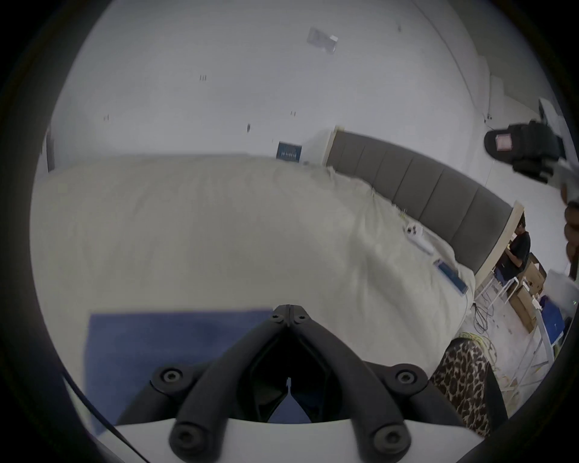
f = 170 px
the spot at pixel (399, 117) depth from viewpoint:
123.2 cm.
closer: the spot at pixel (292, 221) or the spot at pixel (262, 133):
The spot at pixel (292, 221).
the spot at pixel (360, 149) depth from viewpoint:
86.0 cm.
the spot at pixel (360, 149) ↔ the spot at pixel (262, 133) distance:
61.8 cm.
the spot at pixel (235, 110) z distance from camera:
82.9 cm.
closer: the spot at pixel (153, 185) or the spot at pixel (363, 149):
The spot at pixel (153, 185).
